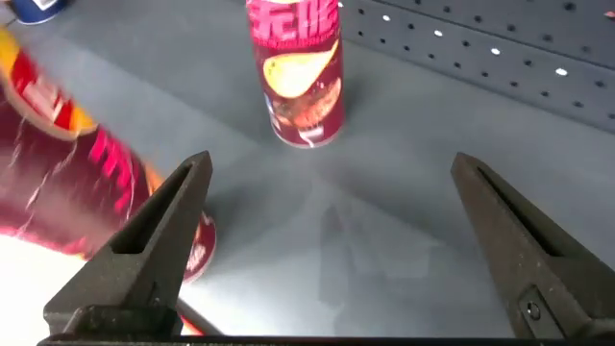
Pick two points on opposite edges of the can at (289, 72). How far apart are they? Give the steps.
Actual size ≈ 5.7 cm
Edge pixels: (259, 75), (342, 68)
Size in pixels = √((342 - 259)² + (75 - 68)²) = 83 px
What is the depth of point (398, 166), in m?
0.266
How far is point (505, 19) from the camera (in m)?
0.237
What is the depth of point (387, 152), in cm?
27.3
